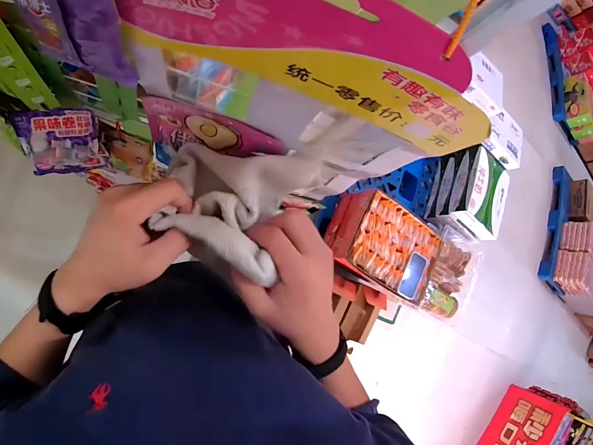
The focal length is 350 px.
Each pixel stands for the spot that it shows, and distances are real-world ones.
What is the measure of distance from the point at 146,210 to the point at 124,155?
1.061ft

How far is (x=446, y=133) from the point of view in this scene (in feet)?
0.630

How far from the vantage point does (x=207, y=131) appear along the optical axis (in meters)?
0.304

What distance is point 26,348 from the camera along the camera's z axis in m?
0.253

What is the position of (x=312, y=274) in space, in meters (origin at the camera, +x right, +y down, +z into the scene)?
(0.014, 0.043, 0.290)

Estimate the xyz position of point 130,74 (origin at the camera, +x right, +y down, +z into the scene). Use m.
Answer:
(-0.107, -0.103, 0.199)

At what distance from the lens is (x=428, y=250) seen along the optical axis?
1.252 metres

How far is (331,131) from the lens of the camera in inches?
10.68

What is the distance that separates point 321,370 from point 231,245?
0.193m

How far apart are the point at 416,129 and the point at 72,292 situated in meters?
0.292

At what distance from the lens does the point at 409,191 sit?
163.8cm

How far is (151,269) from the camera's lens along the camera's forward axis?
0.256 m

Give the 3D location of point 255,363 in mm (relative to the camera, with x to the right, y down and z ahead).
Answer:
(-30, 120, 278)

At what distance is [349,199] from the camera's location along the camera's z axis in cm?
145.6

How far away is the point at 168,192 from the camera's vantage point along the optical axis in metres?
0.262
